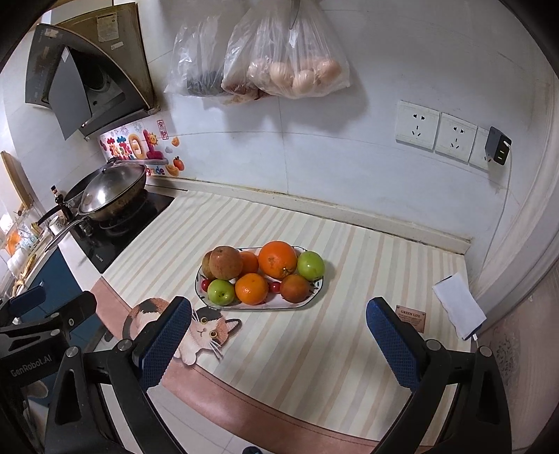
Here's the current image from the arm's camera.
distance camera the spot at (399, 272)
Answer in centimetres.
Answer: 44.1 centimetres.
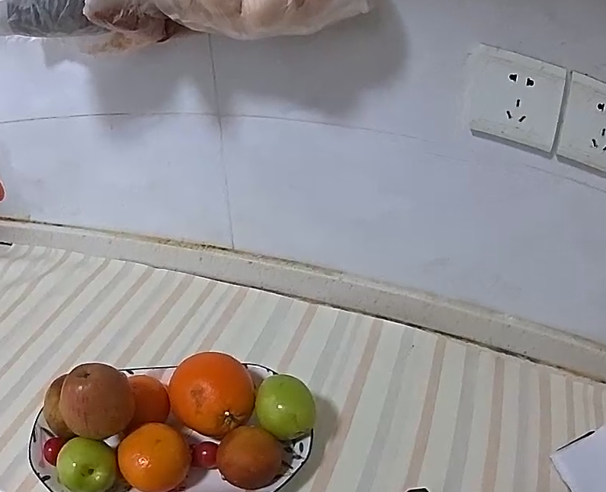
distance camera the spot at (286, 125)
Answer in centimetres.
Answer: 49.9 centimetres.
